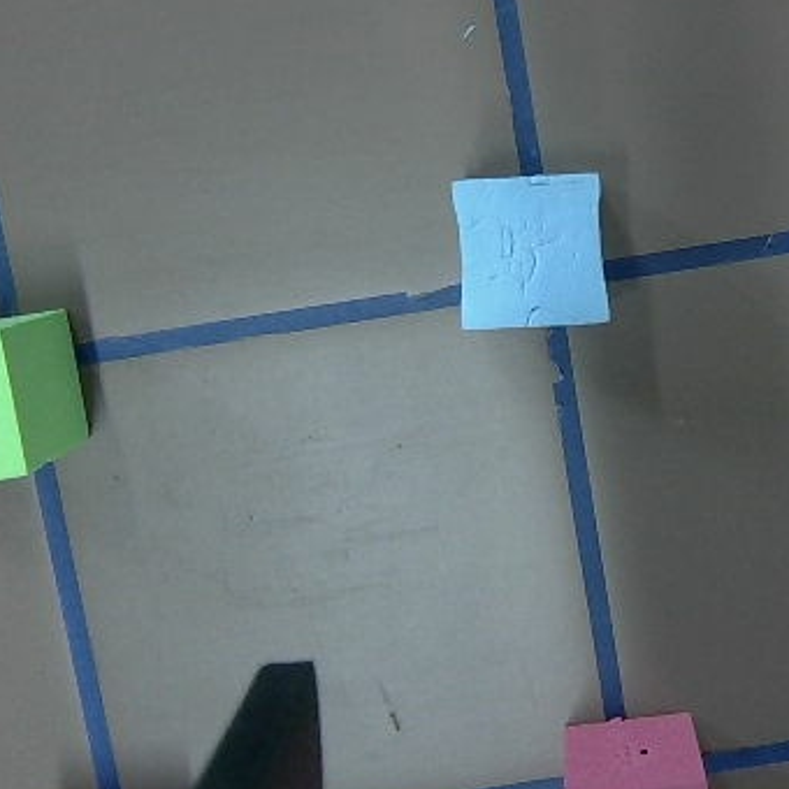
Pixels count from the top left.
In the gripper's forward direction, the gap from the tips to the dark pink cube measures 27.8 cm.
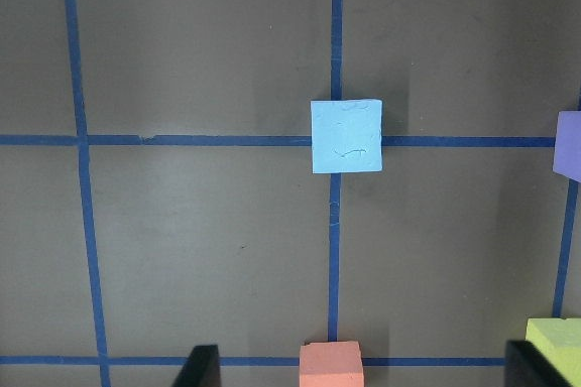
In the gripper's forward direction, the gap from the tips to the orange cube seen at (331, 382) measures 26.6 cm.
